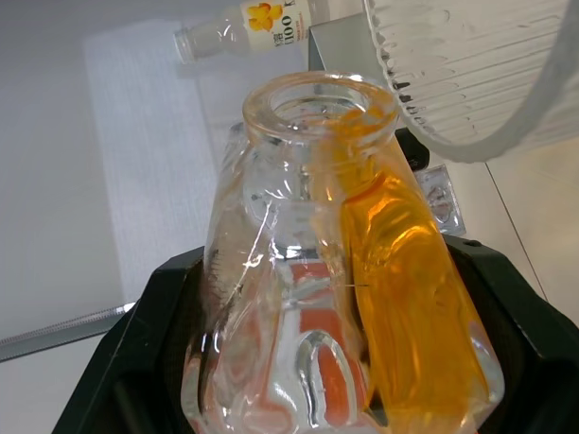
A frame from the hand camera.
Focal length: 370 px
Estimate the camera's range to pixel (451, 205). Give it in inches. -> 10
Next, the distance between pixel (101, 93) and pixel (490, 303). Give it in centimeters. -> 74
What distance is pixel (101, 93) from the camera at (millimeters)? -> 660
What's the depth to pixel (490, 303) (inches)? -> 3
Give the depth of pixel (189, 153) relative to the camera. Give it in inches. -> 26
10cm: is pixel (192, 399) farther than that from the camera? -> no
